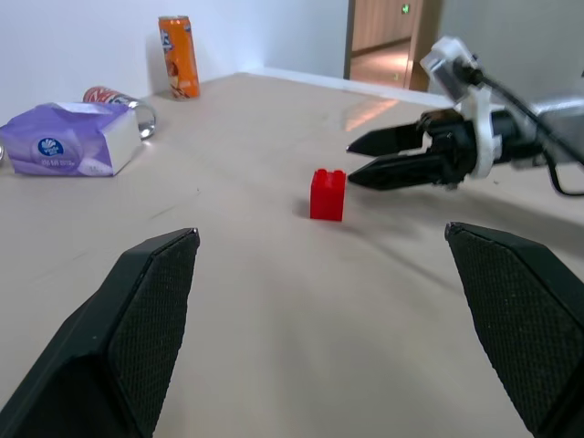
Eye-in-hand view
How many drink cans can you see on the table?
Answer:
There are two cans on the table.
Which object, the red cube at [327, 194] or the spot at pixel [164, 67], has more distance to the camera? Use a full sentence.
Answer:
Between the red cube at [327, 194] and the spot at pixel [164, 67], the one lying at greater depth is the spot at pixel [164, 67].
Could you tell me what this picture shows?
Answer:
A pale tabletop is seen from between two dark gripper fingers, with a small red block near another robot gripper on the right, and a purple packet and some cans at the back left.
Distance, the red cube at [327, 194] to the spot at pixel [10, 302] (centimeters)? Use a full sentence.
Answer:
distance from the red cube at [327, 194] to the spot at pixel [10, 302] is roughly 25.4 centimeters
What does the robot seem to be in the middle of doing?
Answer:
It seems to be getting ready to pick up or pass a small red block between two grippers.
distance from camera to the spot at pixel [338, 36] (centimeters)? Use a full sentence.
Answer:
The estimated depth of the spot at pixel [338, 36] from the camera is 108.0 centimeters.
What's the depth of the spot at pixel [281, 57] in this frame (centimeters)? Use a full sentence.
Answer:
The spot at pixel [281, 57] lies at roughly 91.8 centimeters from the camera.
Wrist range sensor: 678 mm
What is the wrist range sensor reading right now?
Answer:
The wrist range sensor reads 678 mm.
